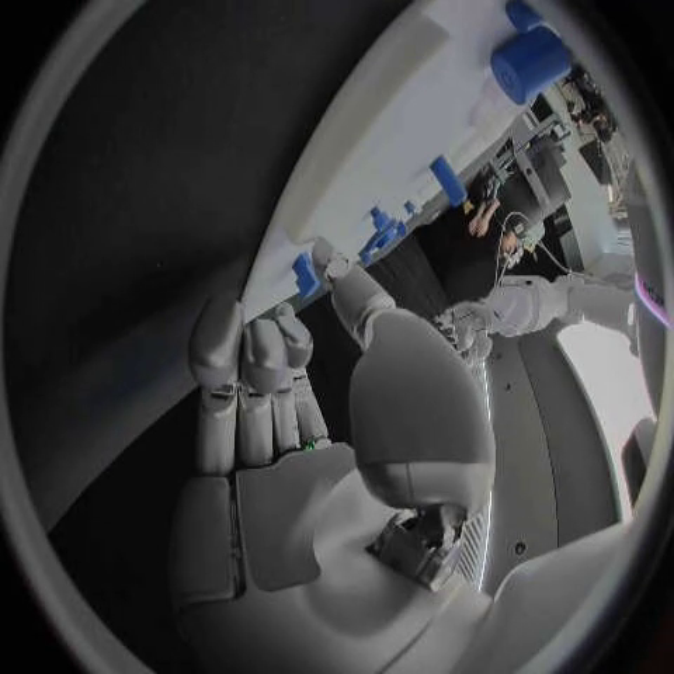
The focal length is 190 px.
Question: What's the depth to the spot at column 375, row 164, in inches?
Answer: About 3.1 inches.

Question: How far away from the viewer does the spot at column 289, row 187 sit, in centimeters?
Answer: About 7.9 centimeters.

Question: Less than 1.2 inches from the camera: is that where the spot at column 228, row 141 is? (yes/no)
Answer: No.

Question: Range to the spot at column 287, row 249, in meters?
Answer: About 0.126 meters.

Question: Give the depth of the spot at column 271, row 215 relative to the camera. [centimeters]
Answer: About 9.4 centimeters.

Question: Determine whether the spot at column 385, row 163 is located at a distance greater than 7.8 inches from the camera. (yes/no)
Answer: No.

